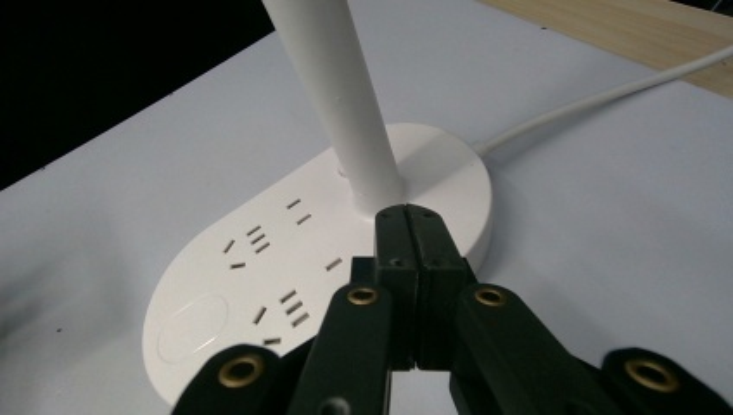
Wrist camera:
I want to know how far pixel (493, 280) is from the camera. (in centimeters) Return JSON.

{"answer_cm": 17.4}

camera to the stem at (337, 85) distance pls
(in centimeters) Return JSON.

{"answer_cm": 11.8}

Verify: pixel (296, 332) has smaller depth from the camera than pixel (229, 94). Return JSON.

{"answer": true}

Of pixel (441, 398) and pixel (19, 277), which has the smaller depth? Return JSON.

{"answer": "pixel (441, 398)"}

Order pixel (106, 192) and pixel (251, 332) by distance to the camera: which is closest? Return JSON.

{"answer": "pixel (251, 332)"}

Please compute the straight-line distance between pixel (296, 332) and the stem at (337, 85). (in centimeters) Return JSON.

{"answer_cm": 9.8}

Pixel (493, 280) to pixel (229, 94), how far? (in centimeters) Return JSON.

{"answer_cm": 26.8}

